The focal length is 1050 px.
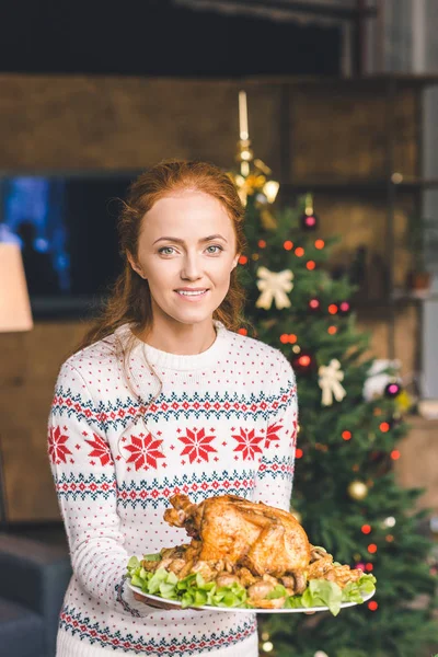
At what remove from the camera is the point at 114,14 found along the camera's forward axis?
6.44 meters

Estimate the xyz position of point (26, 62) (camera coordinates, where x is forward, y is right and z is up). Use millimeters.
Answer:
(6348, -1166, 1611)

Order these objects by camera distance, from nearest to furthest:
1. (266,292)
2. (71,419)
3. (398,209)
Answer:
(71,419), (266,292), (398,209)

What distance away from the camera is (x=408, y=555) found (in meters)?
3.65

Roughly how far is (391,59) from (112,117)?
1774 millimetres

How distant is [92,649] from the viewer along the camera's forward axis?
1536 mm

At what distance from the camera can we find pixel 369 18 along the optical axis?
6535 mm

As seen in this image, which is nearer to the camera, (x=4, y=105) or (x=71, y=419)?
(x=71, y=419)

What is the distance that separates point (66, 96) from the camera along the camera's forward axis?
621cm

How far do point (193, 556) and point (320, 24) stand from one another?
5.73m

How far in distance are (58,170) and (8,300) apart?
2.03m

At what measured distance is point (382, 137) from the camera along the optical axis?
6113mm

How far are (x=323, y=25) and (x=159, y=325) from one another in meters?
5.42

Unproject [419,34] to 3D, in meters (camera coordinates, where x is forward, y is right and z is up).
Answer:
(6.54, 1.26, 1.84)

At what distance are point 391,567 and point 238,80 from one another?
3.58 metres

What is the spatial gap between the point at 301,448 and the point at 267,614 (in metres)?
0.55

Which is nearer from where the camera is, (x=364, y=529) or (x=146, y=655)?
(x=146, y=655)

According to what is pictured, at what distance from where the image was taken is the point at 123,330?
164 cm

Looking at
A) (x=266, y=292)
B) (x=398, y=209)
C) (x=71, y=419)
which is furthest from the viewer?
(x=398, y=209)

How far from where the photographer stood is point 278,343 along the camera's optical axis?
3.44 m

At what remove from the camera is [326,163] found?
6.16m

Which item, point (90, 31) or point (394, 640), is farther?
point (90, 31)

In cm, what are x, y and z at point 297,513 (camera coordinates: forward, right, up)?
(342, 26, -60)
